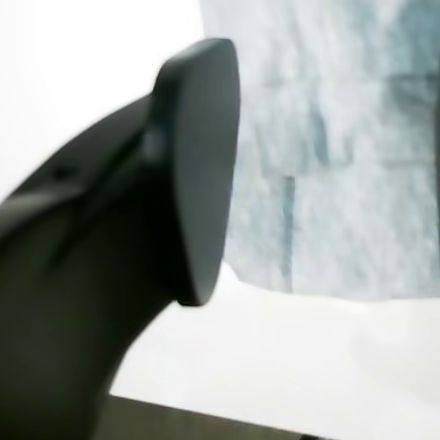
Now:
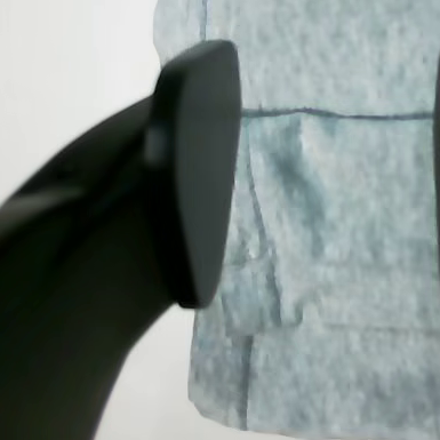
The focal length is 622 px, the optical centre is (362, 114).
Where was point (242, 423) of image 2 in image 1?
[287, 284]
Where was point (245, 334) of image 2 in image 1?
[285, 175]
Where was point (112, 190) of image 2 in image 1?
on the gripper
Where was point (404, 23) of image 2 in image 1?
out of view
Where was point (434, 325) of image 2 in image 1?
out of view
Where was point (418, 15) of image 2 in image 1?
out of view
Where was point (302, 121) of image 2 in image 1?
out of view
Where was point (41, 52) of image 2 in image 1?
out of view
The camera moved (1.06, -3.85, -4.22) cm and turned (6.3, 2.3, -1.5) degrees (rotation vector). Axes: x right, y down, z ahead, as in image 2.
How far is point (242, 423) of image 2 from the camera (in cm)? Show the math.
Same point in image 1: (287, 284)
Lens distortion: small
Corrected for the turn = (287, 284) rotated by (-6.3, -2.3, 1.5) degrees = (253, 359)
Disparity in y = 359 - 423 = -64 px
Pixels from centre = 359 - 114 = 245 px
Depth = (focal length * move down - pixels from centre * move ahead) / disparity = (622 * (-3.85) - 245 * (-4.22)) / (-64) = (-2394.7 - (-1033.9)) / (-64) = -1360.8 / (-64) = 21.3 cm
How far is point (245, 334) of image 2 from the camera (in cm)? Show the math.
Same point in image 1: (285, 175)
Lens distortion: small
Corrected for the turn = (285, 175) rotated by (-6.3, -2.3, 1.5) degrees = (255, 243)
Disparity in y = 243 - 334 = -91 px
Pixels from centre = 243 - 114 = 129 px
Depth = (focal length * move down - pixels from centre * move ahead) / disparity = (622 * (-3.85) - 129 * (-4.22)) / (-91) = (-2394.7 - (-544.38)) / (-91) = -1850.32 / (-91) = 20.3 cm
